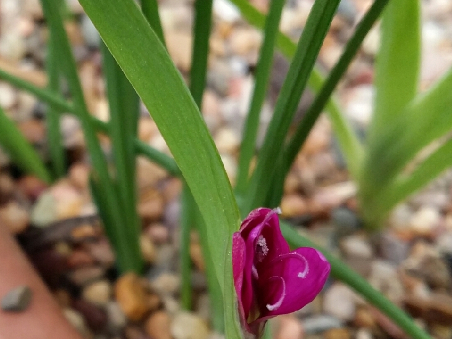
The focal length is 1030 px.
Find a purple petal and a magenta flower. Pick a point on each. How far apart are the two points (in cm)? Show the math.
Purple petal: at (242, 275), depth ≈ 18.6 cm
Magenta flower: at (271, 271), depth ≈ 18.8 cm
Gap in the image plane ≈ 0.6 cm
Depth gap = 18.8 − 18.6 = 0.2 cm
Distance = √(gap in the image plane² + depth gap²) = √(0.6² + 0.2²) = 0.6 cm
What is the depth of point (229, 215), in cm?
19.2
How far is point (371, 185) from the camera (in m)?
0.315
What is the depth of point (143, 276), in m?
0.326
